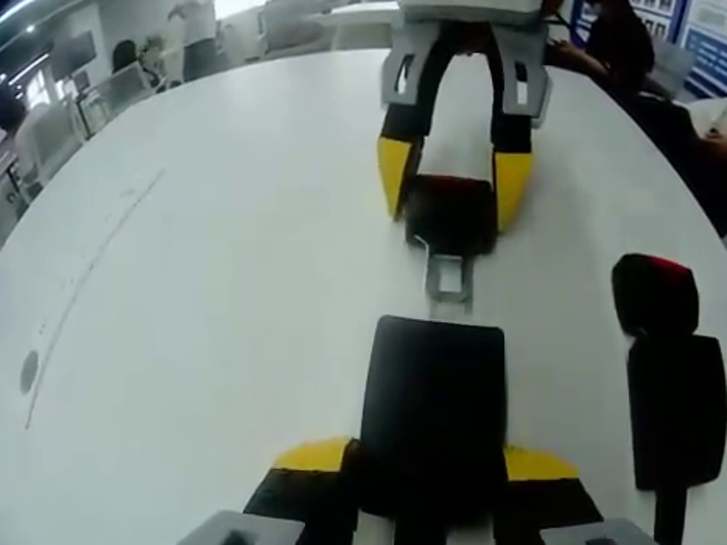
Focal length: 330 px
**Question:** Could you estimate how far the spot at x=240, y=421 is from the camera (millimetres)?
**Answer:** ~137 mm

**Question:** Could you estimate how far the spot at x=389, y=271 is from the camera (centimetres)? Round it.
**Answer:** ~18 cm

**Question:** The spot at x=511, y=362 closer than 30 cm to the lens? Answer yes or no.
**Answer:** yes

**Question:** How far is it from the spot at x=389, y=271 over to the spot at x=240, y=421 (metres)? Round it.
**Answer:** ~0.11 m

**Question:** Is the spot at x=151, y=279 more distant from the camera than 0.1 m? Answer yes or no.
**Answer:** yes

